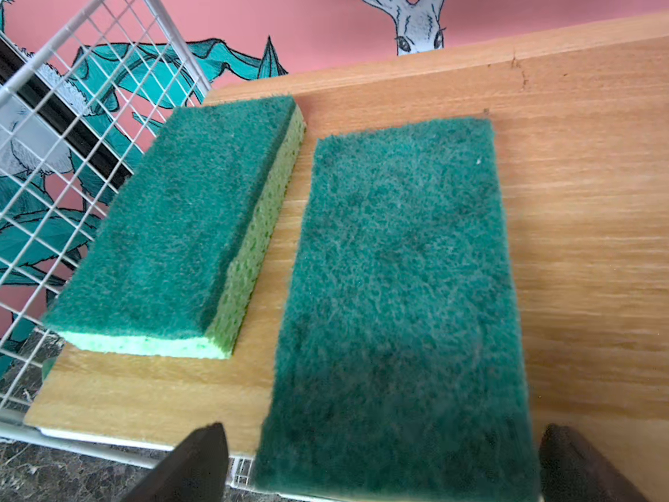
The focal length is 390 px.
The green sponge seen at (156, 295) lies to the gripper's left.
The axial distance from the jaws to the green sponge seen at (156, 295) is 5 cm.
